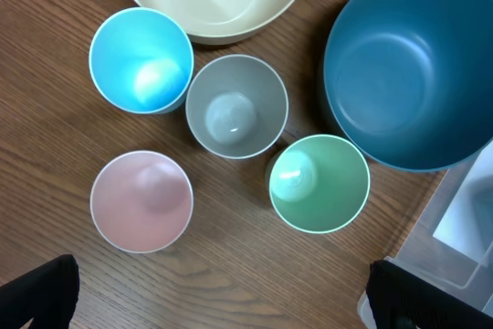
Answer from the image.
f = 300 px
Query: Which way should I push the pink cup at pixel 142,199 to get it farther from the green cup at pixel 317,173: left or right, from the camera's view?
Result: left
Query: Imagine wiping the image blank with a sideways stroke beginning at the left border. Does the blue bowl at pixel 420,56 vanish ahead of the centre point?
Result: no
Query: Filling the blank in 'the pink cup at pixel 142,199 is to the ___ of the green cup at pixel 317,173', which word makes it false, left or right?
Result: right
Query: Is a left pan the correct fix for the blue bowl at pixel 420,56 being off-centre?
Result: no
